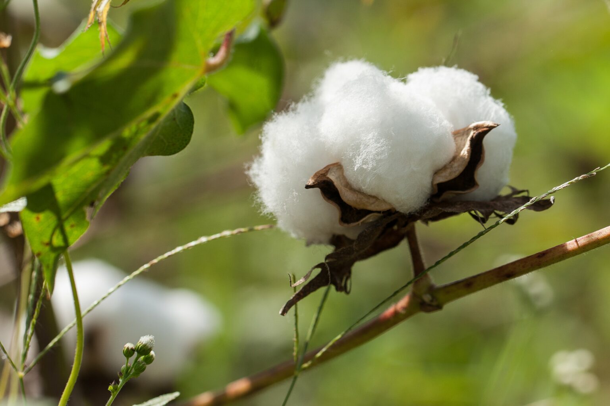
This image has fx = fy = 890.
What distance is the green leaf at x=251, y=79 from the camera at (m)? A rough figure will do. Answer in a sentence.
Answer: The green leaf at x=251, y=79 has a depth from the camera of 0.31 metres.
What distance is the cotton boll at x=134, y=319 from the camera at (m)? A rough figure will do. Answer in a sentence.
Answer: The cotton boll at x=134, y=319 has a depth from the camera of 0.40 metres.
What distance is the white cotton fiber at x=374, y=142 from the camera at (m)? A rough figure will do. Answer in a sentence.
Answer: The white cotton fiber at x=374, y=142 has a depth from the camera of 0.21 metres.
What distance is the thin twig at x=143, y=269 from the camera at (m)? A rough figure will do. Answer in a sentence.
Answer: The thin twig at x=143, y=269 has a depth from the camera of 0.22 metres.
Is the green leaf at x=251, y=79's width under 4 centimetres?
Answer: yep
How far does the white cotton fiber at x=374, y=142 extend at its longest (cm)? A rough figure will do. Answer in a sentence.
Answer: Lengthwise, the white cotton fiber at x=374, y=142 comes in at around 7 centimetres.
